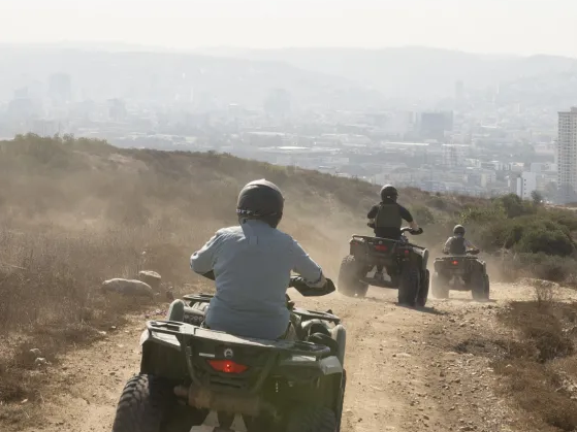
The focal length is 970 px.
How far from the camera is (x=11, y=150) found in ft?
127

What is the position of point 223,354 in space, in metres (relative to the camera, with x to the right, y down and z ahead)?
(-0.37, 0.81, 5.74)

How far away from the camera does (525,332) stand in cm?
1336

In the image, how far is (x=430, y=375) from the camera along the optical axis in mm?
10768

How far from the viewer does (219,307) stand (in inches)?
250

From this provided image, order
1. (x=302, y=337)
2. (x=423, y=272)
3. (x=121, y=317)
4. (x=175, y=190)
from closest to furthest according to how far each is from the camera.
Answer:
(x=302, y=337) → (x=121, y=317) → (x=423, y=272) → (x=175, y=190)

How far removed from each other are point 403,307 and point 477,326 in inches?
85.8

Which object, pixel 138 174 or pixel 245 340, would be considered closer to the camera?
pixel 245 340

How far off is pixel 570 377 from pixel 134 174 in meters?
29.3

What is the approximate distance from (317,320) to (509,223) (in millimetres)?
26803

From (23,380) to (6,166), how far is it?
91.7 feet

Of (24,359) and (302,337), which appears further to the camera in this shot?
(24,359)

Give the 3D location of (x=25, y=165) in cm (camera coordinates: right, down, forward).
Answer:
(-949, -184, 3620)

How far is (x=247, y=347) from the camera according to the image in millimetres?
5751

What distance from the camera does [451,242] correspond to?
19.3 m

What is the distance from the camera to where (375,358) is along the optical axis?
37.6ft

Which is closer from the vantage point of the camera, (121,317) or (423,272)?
(121,317)

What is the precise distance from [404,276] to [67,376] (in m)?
7.95

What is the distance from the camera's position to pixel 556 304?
54.9 ft

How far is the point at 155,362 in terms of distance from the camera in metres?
6.08

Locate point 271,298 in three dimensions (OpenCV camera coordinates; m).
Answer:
(-0.10, 0.54, 6.37)

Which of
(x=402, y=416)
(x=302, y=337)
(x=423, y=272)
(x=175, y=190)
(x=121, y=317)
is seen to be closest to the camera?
(x=302, y=337)

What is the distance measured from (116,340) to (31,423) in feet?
11.7
